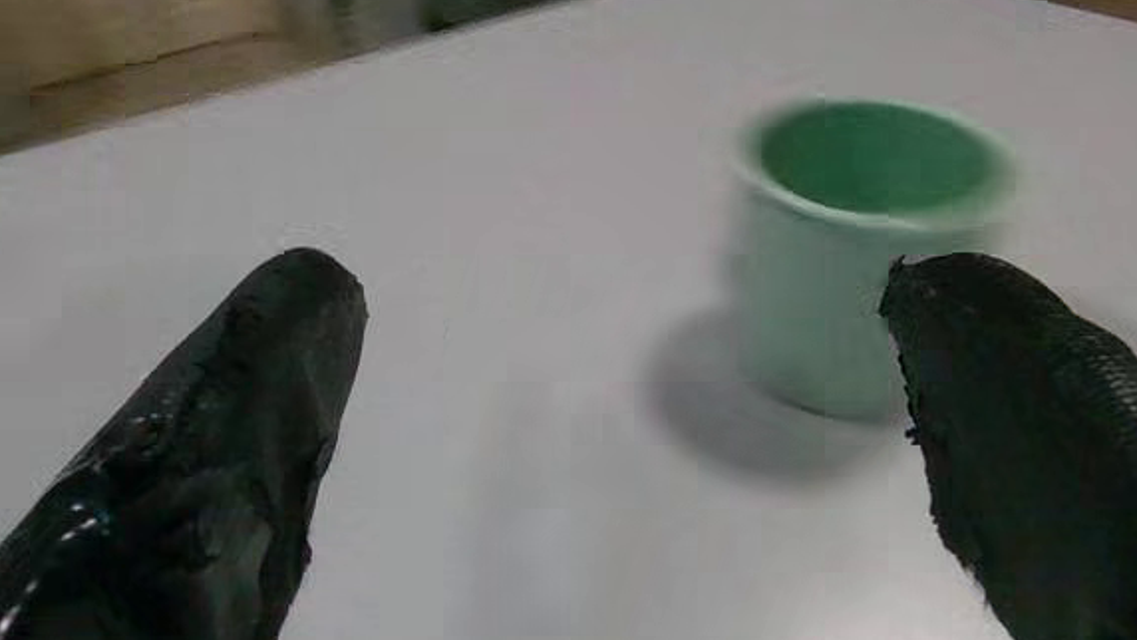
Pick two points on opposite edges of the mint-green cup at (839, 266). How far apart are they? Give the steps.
Real span ≈ 11.2 cm
Endpoints: (787, 403), (901, 106)
Apparent span = √((901 - 787)² + (403 - 106)²) = 318 px
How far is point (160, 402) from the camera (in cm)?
6.6
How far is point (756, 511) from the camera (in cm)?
24.1
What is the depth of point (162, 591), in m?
0.061
